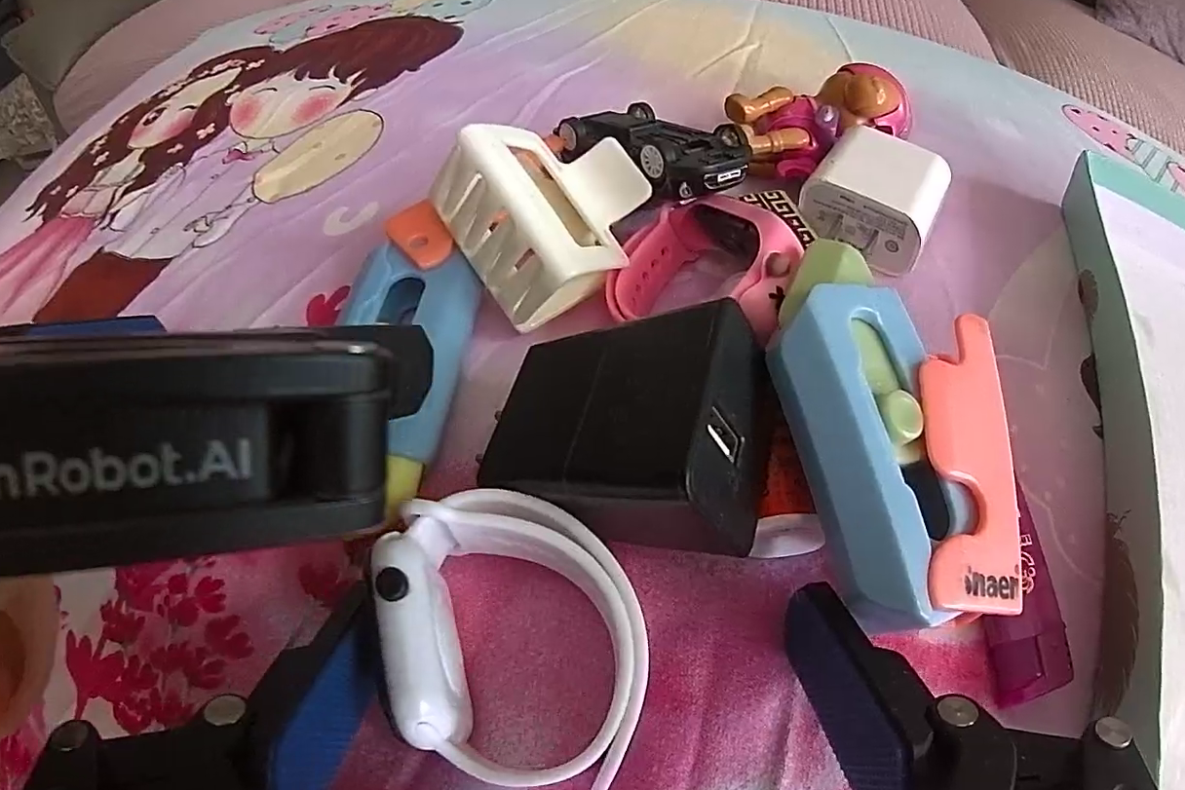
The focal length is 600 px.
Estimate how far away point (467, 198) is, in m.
0.148
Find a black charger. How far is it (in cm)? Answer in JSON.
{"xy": [637, 426], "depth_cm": 10.3}
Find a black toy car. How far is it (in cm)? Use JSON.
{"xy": [686, 162], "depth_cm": 15.4}
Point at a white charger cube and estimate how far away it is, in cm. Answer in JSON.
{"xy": [876, 193], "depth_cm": 15.7}
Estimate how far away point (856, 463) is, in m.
0.100
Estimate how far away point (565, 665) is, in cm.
11.4
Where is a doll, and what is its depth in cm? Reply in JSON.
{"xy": [789, 131], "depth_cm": 18.1}
